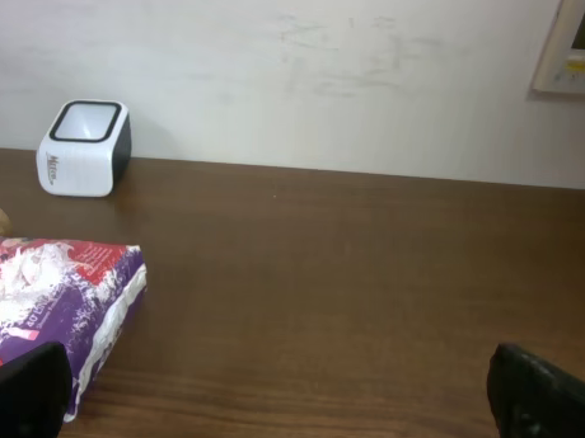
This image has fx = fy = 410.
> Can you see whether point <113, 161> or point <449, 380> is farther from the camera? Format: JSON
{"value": "point <113, 161>"}
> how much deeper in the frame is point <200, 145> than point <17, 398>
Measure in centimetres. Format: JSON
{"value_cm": 53.9}
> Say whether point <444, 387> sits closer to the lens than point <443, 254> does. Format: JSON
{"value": true}
